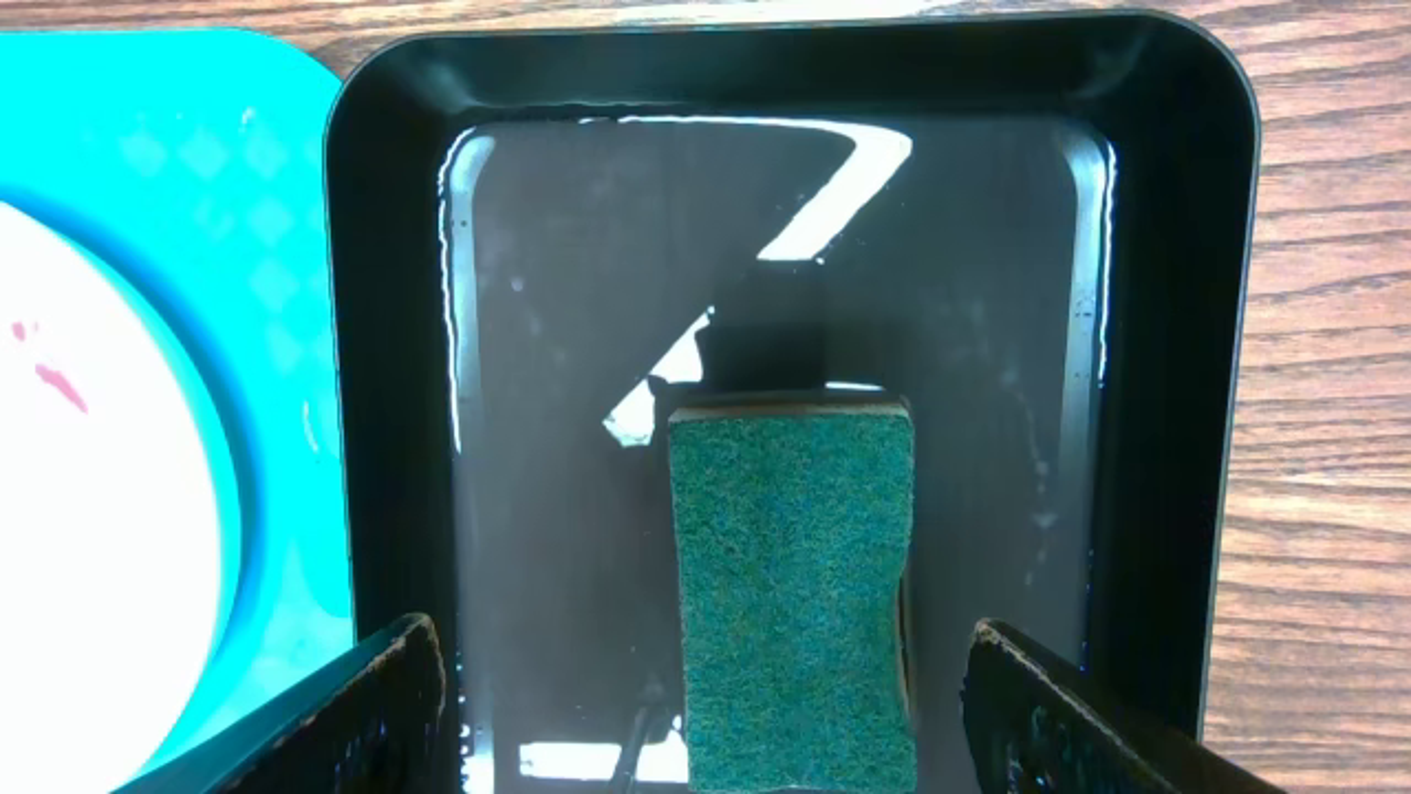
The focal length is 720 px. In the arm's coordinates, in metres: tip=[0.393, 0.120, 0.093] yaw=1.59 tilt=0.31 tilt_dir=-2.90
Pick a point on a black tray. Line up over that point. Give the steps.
Black tray: pixel (1118, 80)
Going straight down, the gripper lands at: (720, 511)
Error right in the image: about 0.085 m
Error up in the image: about 0.094 m
Image right, in the arm's axes = (cos(yaw), sin(yaw)) = (cos(1.59), sin(1.59)) = (-0.019, 1.000)
Image up, in the arm's axes = (-sin(yaw), cos(yaw)) = (-1.000, -0.019)
Move = error right * image right + error up * image up = 0.085 * (-0.019, 1.000) + 0.094 * (-1.000, -0.019) = (-0.096, 0.083) m
Goal = tip + move = (0.393, 0.120) + (-0.096, 0.083) = (0.297, 0.203) m
Length of the move = sqrt((-0.096)^2 + 0.083^2) = 0.127 m
Already lined up (within 0.02 m)? 0.127 >= 0.02, so no
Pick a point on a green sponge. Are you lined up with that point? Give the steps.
Green sponge: pixel (790, 473)
Going straight down, the gripper lands at: (720, 511)
Error right in the image: about 0.016 m
Error up in the image: about 0.009 m
Image right, in the arm's axes = (cos(yaw), sin(yaw)) = (cos(1.59), sin(1.59)) = (-0.019, 1.000)
Image up, in the arm's axes = (-sin(yaw), cos(yaw)) = (-1.000, -0.019)
Move = error right * image right + error up * image up = 0.016 * (-0.019, 1.000) + 0.009 * (-1.000, -0.019) = (-0.009, 0.016) m
Goal = tip + move = (0.393, 0.120) + (-0.009, 0.016) = (0.384, 0.136) m
Length of the move = sqrt((-0.009)^2 + 0.016^2) = 0.018 m
Lined up (within 0.02 m)? 0.018 < 0.02, so yes
